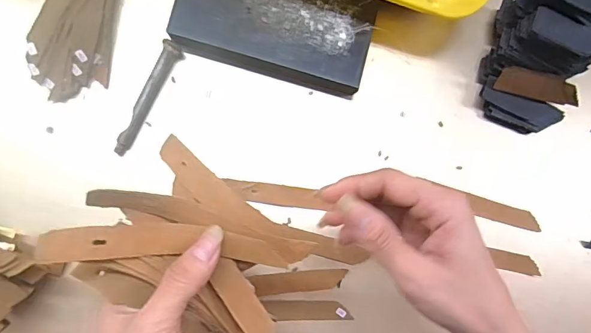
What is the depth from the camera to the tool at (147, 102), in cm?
32.9
